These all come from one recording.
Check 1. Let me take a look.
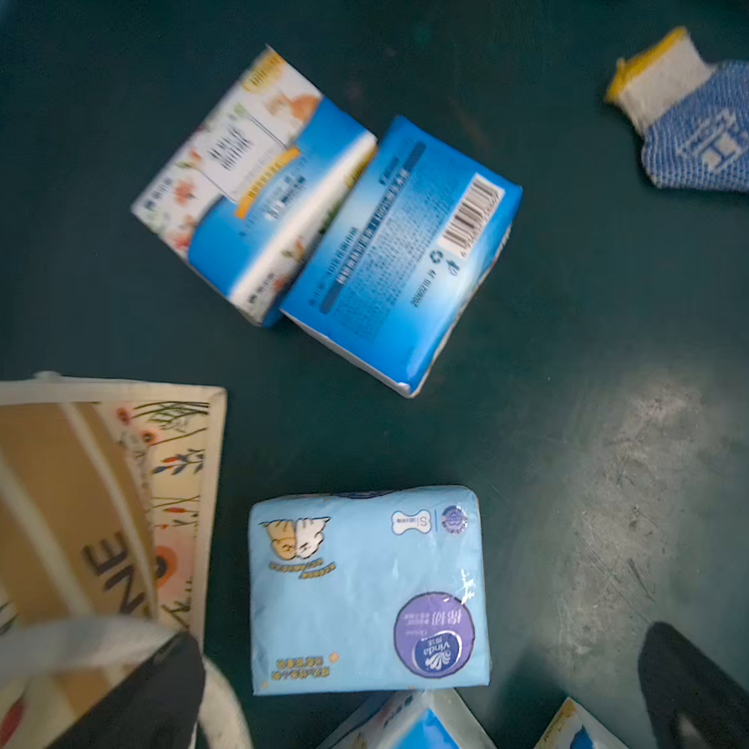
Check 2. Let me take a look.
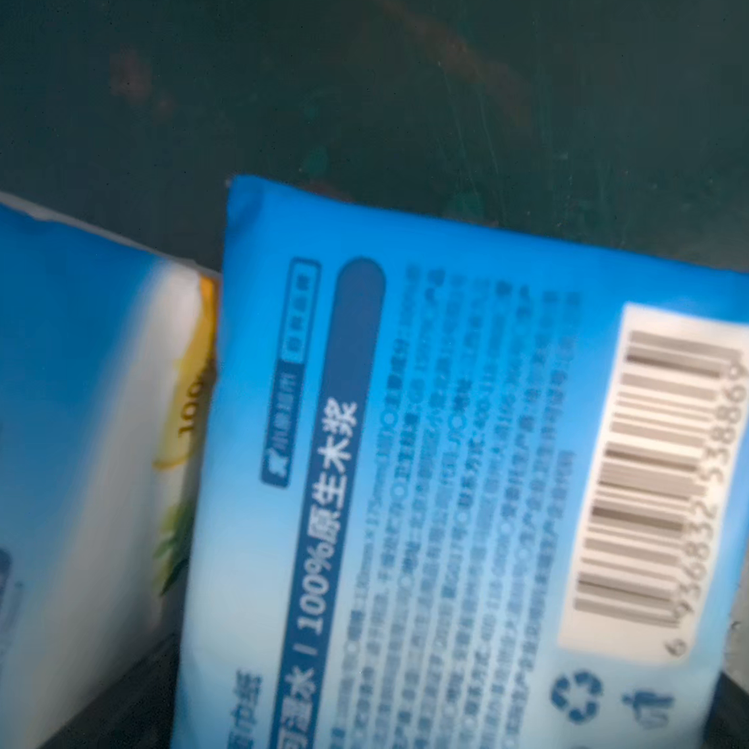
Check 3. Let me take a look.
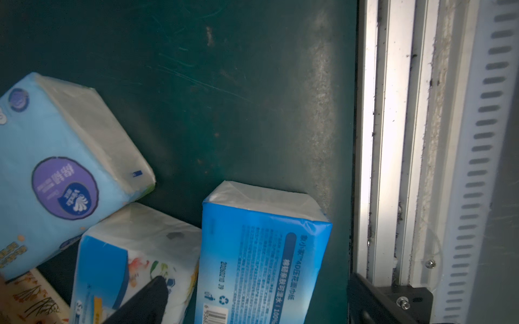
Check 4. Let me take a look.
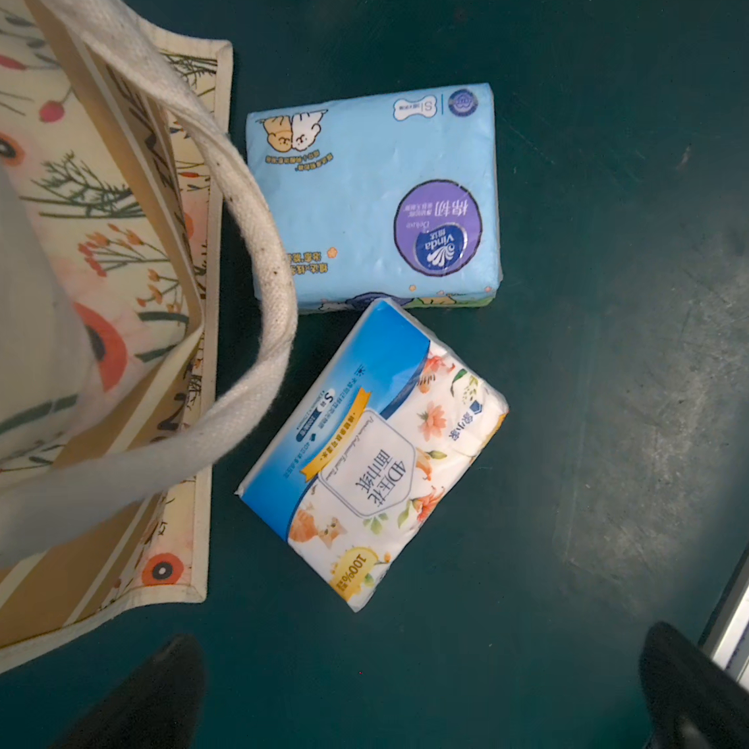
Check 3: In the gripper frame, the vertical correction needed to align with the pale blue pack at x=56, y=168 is 31 millimetres up.
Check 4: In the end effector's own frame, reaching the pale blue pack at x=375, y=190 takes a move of 23 millimetres to the left, 64 millimetres up and 188 millimetres forward.
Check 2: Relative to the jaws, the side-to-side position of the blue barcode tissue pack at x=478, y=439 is 8 millimetres to the right.
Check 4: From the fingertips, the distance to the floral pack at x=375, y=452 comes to 127 millimetres.
